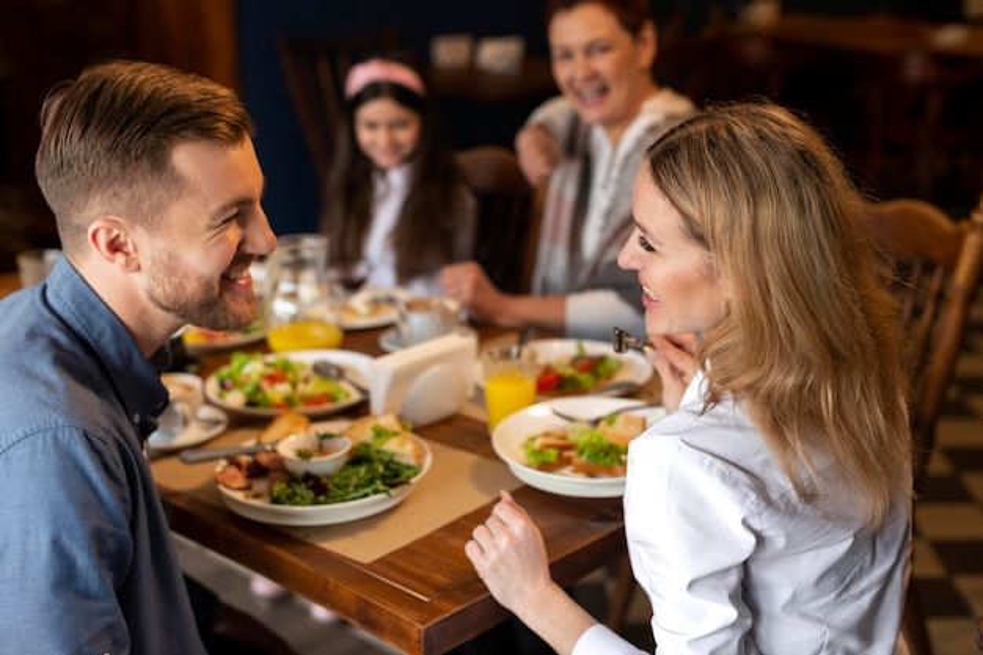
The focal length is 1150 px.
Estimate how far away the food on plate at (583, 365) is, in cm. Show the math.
Opposite edges: (539, 395), (608, 352)
Actual size ~ 14.4 cm
Size in the image = sqrt((608 - 539)**2 + (395 - 352)**2) = 81 px
Distance = focal length * actual size / size in the image = 1150 * 14.4 / 81 = 204.4 cm
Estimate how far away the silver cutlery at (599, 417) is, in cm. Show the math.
Opposite edges: (552, 413), (660, 407)
Actual size ~ 17.1 cm
Size in the image = sqrt((660 - 552)**2 + (413 - 407)**2) = 108 px
Distance = focal length * actual size / size in the image = 1150 * 17.1 / 108 = 182.1 cm
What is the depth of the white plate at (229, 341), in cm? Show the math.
Opposite edges: (182, 337), (264, 338)
Actual size ~ 15.9 cm
Size in the image = sqrt((264 - 182)**2 + (338 - 337)**2) = 82 px
Distance = focal length * actual size / size in the image = 1150 * 15.9 / 82 = 223.0 cm
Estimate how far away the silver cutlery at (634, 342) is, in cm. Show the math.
Opposite edges: (612, 332), (651, 348)
Actual size ~ 6.0 cm
Size in the image = sqrt((651 - 612)**2 + (348 - 332)**2) = 42 px
Distance = focal length * actual size / size in the image = 1150 * 6.0 / 42 = 164.3 cm
